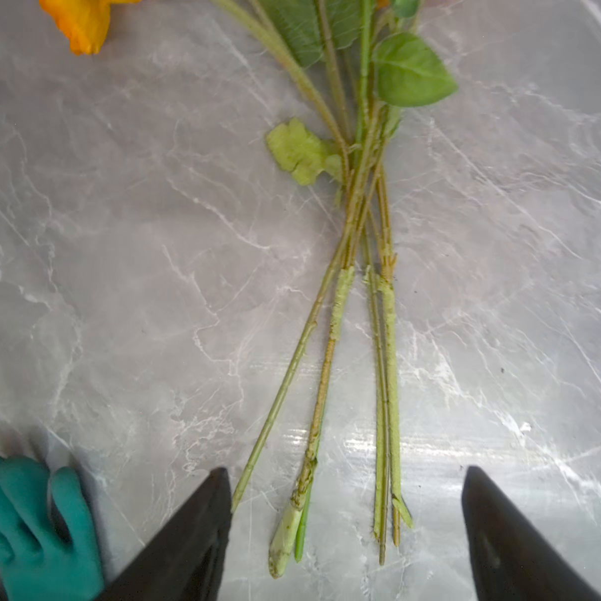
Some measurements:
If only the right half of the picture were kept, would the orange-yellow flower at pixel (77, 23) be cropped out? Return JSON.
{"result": "yes"}
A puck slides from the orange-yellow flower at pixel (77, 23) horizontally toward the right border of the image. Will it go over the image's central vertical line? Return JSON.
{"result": "yes"}
